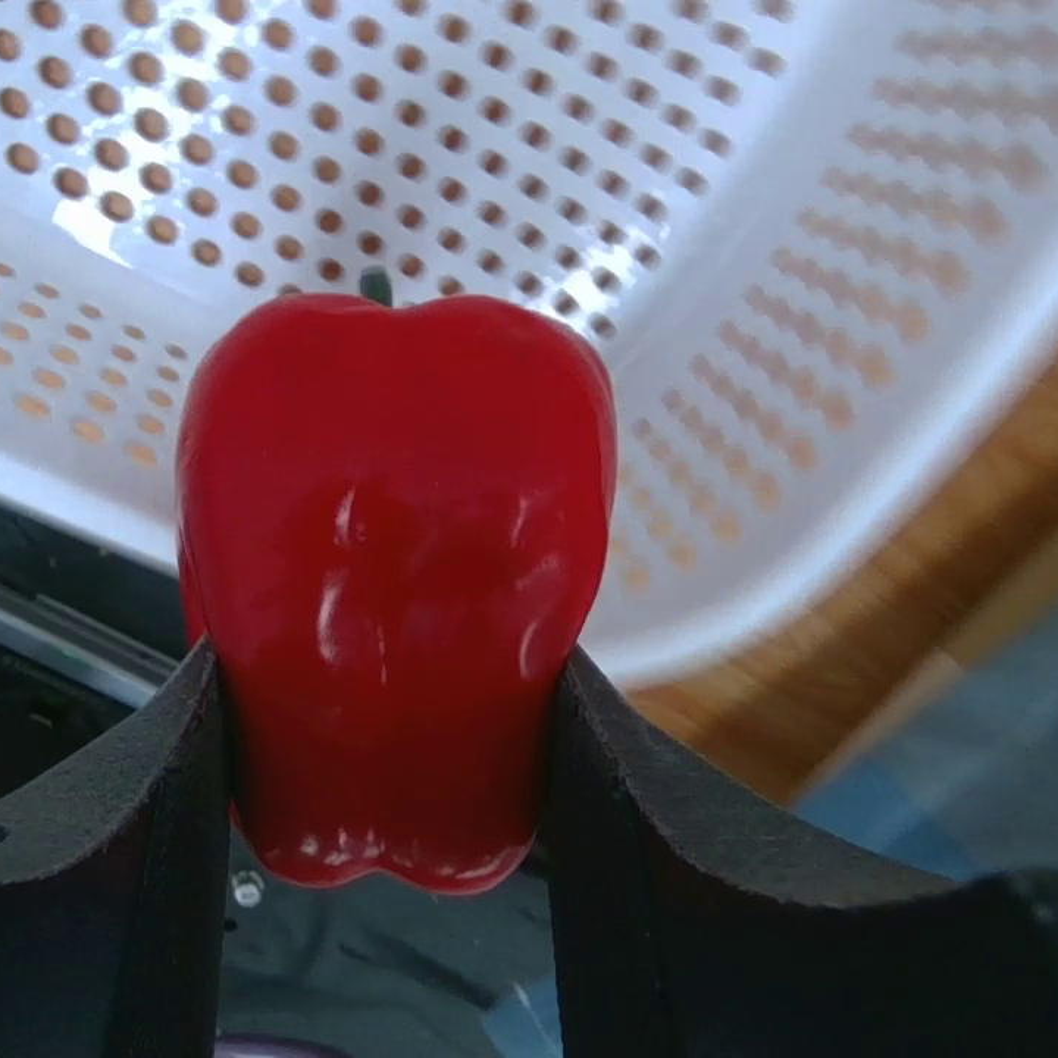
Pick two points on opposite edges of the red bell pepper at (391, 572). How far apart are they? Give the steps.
Physical span ≈ 7.5 cm
Endpoints: (377, 871), (404, 309)
Span in pixels = √((404 − 377)² + (871 − 309)²) = 563 px
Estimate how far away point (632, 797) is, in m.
0.09
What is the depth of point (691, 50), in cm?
24.1
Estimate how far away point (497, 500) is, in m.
0.11
